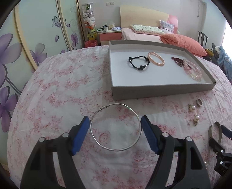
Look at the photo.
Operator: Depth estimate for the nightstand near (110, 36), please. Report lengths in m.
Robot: About 1.477m.
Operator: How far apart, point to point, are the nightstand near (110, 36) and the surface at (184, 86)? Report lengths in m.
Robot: About 1.772m.
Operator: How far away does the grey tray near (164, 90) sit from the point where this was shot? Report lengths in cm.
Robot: About 13.8cm.
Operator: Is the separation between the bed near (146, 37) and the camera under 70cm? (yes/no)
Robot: No.
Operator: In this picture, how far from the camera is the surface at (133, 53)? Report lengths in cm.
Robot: About 25.2cm.
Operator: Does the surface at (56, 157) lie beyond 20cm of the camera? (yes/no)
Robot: No.
